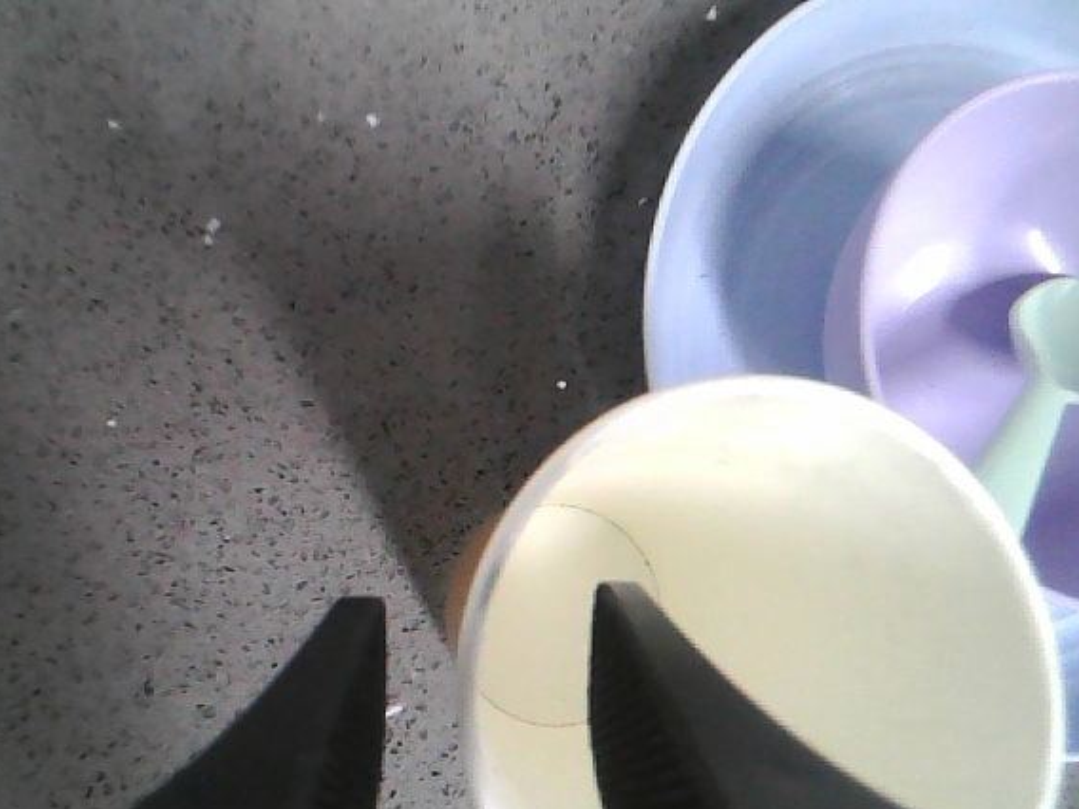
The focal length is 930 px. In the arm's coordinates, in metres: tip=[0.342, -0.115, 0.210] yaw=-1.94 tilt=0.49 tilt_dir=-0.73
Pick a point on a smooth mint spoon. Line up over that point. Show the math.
Smooth mint spoon: at (1060, 321)
Where the gripper would land: (469, 635)
Error right in the image: about 0.195 m
Error up in the image: about 0.072 m
Image right, in the arm's axes = (cos(yaw), sin(yaw)) = (cos(-1.94), sin(-1.94)) = (-0.361, -0.933)
Image up, in the arm's axes = (-sin(yaw), cos(yaw)) = (0.933, -0.361)
Move = error right * image right + error up * image up = 0.195 * (-0.361, -0.933) + 0.072 * (0.933, -0.361) = (-0.003, -0.208) m
New position = tip + move = (0.342, -0.115) + (-0.003, -0.208) = (0.339, -0.323) m
Distance to move = sqrt((-0.003)^2 + (-0.208)^2) = 0.208 m
Already lined up (within 0.02 m)? 0.208 >= 0.02, so no
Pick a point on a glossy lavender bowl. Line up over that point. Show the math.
Glossy lavender bowl: at (996, 204)
Where the gripper would land: (469, 635)
Error right in the image: about 0.177 m
Error up in the image: about 0.107 m
Image right, in the arm's axes = (cos(yaw), sin(yaw)) = (cos(-1.94), sin(-1.94)) = (-0.361, -0.933)
Image up, in the arm's axes = (-sin(yaw), cos(yaw)) = (0.933, -0.361)
Move = error right * image right + error up * image up = 0.177 * (-0.361, -0.933) + 0.107 * (0.933, -0.361) = (0.036, -0.204) m
New position = tip + move = (0.342, -0.115) + (0.036, -0.204) = (0.378, -0.319) m
Distance to move = sqrt(0.036^2 + (-0.204)^2) = 0.207 m
Already lined up (within 0.02 m)? 0.207 >= 0.02, so no
